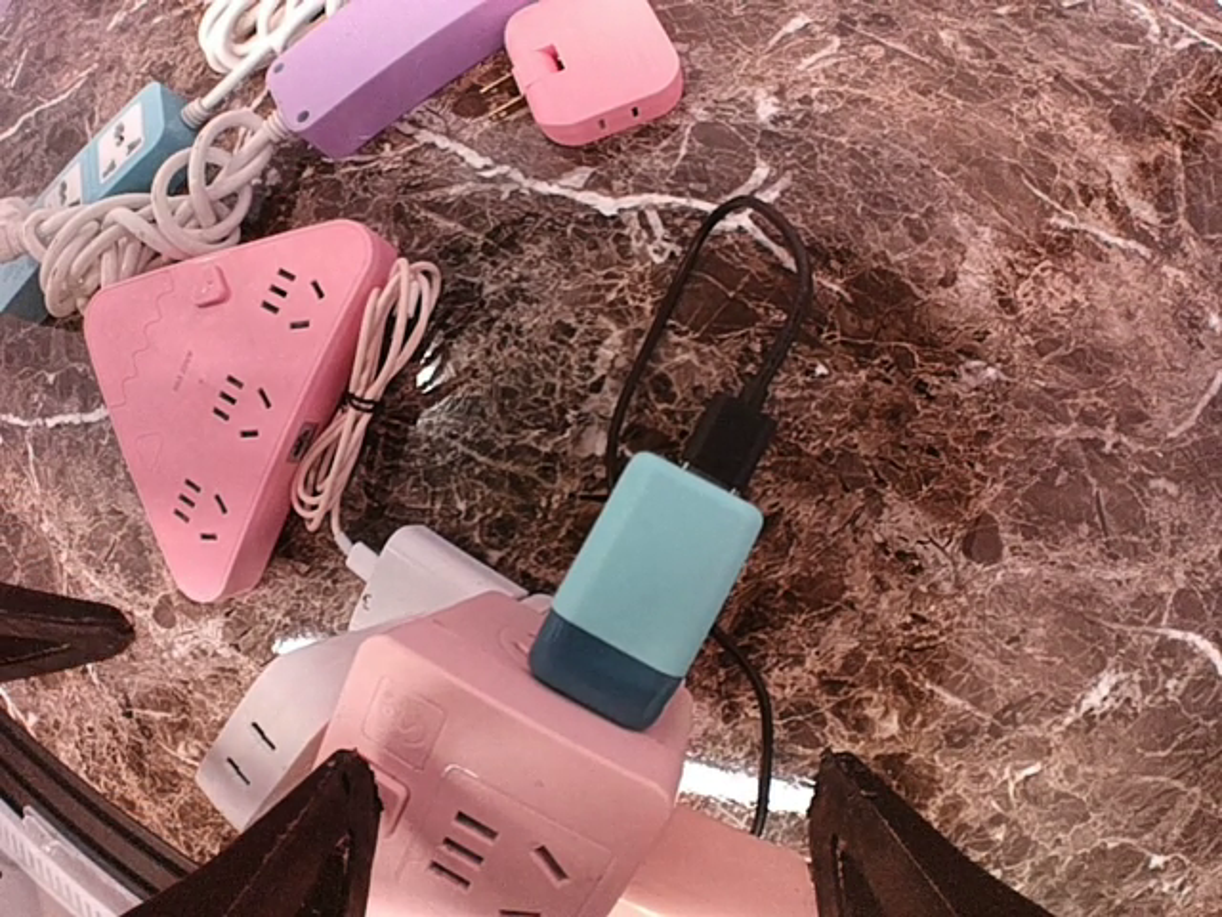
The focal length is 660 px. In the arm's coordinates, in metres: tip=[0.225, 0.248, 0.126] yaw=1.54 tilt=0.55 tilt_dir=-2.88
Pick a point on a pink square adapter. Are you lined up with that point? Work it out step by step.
Pink square adapter: pixel (596, 62)
Spot straight below the gripper: (596, 792)
Error right in the image ≈ -0.016 m
Error up in the image ≈ 0.203 m
Image right, in the arm's axes = (cos(yaw), sin(yaw)) = (cos(1.54), sin(1.54)) = (0.031, 1.000)
Image up, in the arm's axes = (-sin(yaw), cos(yaw)) = (-1.000, 0.031)
Move = error right × image right + error up × image up = -0.016 × (0.031, 1.000) + 0.203 × (-1.000, 0.031) = (-0.203, -0.010) m
New position = tip + move = (0.225, 0.248) + (-0.203, -0.010) = (0.022, 0.238) m
Distance to move = √((-0.203)² + (-0.010)²) = 0.203 m
Lined up (within 0.02 m)? 0.203 ≥ 0.02, so no
